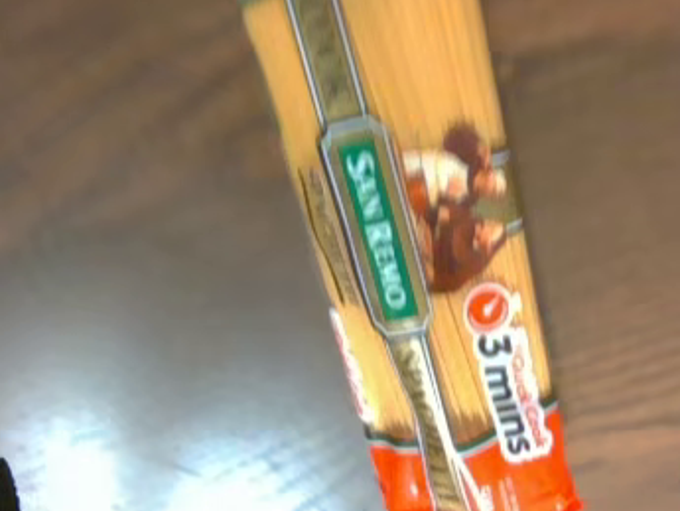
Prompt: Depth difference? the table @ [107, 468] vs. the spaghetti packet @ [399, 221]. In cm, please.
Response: 4.7

